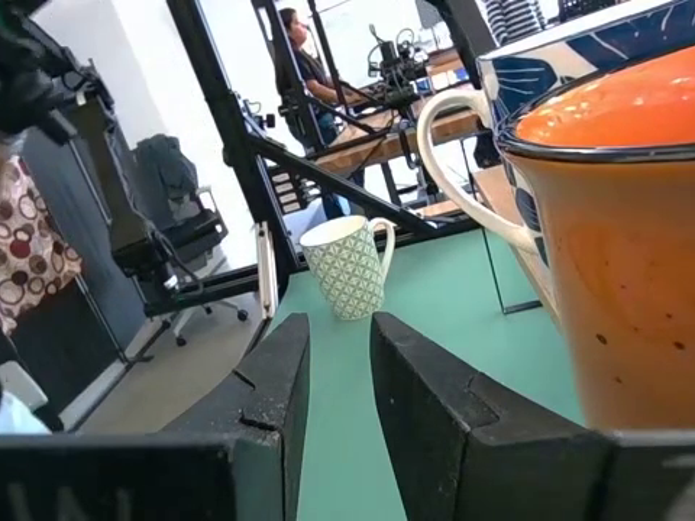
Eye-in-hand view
[request] Identify whether the end effector should move up or down in the wrist image to point at the orange mug at (655, 248).
[reply] up
[request] right shift needed to reach the orange mug at (655, 248)? Return a boolean.
[reply] true
